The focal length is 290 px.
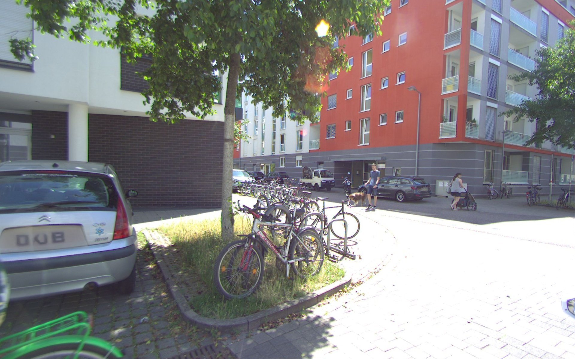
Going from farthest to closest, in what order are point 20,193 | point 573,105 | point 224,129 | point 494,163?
point 494,163
point 573,105
point 224,129
point 20,193

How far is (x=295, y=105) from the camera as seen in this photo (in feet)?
13.3

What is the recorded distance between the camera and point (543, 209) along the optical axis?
45.4 ft

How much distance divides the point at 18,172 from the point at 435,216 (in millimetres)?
10868

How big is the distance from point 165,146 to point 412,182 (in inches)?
506

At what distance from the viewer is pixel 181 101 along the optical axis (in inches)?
244

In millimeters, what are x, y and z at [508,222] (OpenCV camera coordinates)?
(6774, 1219, 9115)

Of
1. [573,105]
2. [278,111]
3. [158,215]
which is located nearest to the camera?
[278,111]

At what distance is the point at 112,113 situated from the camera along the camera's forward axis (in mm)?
9841

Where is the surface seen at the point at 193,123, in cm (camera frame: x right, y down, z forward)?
(-338, -199, 1040)

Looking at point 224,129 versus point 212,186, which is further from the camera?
point 212,186

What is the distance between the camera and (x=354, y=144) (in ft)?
87.1

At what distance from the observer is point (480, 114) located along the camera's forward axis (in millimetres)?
20043

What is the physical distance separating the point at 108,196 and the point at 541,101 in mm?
20643

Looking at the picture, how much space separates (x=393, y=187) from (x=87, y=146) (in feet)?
48.8

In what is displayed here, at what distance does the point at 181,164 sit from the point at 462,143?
59.6 ft

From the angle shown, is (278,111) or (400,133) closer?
(278,111)

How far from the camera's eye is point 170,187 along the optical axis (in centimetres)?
1040

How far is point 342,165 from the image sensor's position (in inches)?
1173

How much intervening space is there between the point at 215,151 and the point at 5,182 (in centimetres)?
972

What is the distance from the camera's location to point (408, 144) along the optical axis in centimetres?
2171

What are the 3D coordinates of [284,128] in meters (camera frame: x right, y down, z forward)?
(-0.68, -6.42, 37.08)

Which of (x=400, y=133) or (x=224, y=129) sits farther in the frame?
(x=400, y=133)
